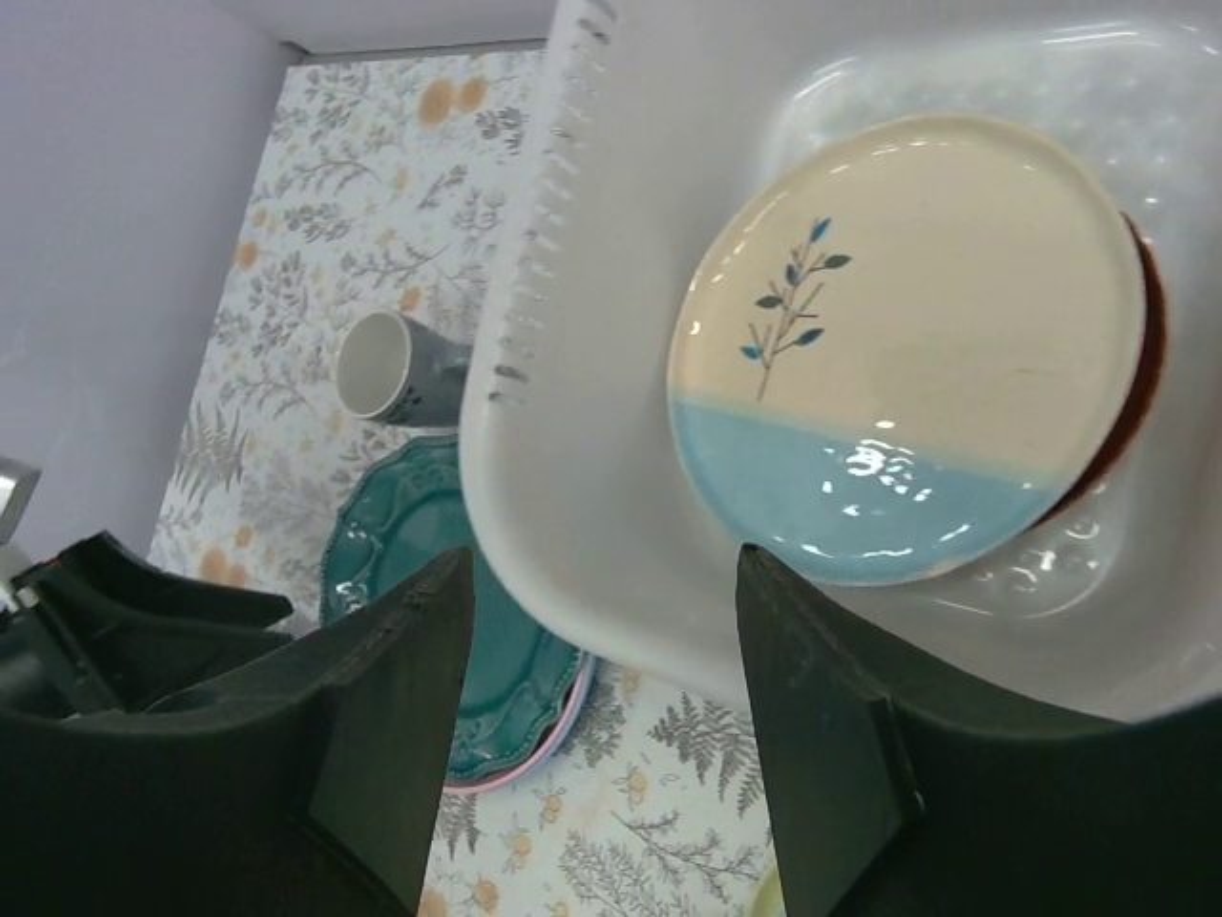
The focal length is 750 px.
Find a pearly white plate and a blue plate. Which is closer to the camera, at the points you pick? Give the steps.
Pearly white plate: pixel (905, 348), depth ≈ 31.6 cm
Blue plate: pixel (405, 514), depth ≈ 48.9 cm
Compare the depths: 31.6 < 48.9
Closer to the camera: pearly white plate
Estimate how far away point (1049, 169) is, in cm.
28.9
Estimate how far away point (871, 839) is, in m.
0.074
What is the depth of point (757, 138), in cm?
41.3
